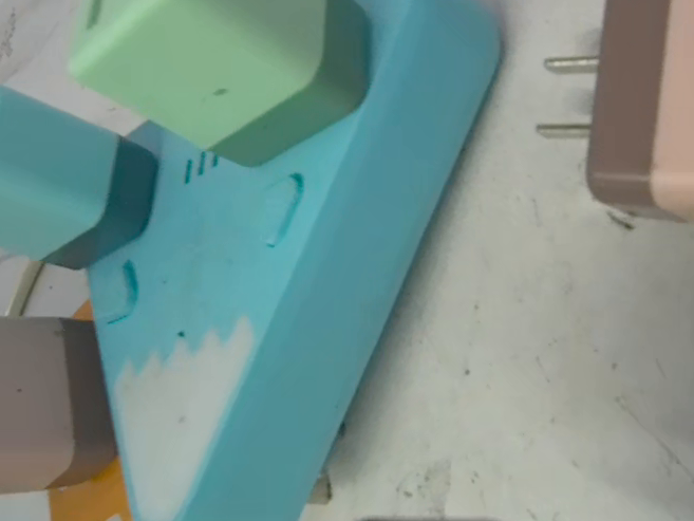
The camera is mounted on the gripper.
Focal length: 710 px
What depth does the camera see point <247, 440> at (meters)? 0.157
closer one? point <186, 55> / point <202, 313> point <186, 55>
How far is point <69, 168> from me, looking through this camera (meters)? 0.192
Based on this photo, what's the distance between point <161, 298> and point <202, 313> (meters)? 0.022
